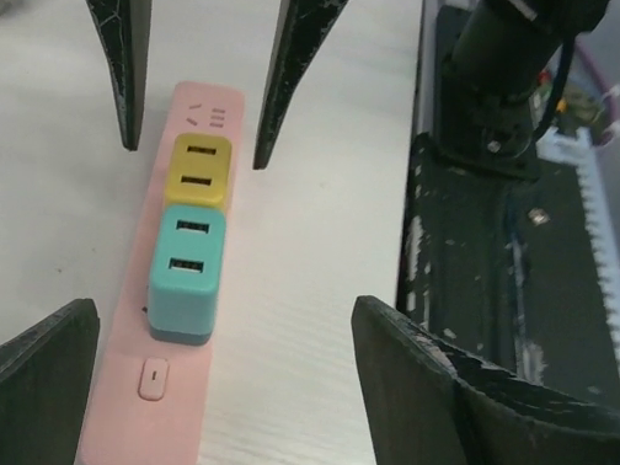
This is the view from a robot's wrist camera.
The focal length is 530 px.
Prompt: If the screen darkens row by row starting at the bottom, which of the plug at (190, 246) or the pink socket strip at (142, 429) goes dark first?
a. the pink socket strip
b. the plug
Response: a

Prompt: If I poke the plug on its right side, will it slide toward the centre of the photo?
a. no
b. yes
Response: a

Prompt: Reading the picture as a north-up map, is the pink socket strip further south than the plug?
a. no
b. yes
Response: b

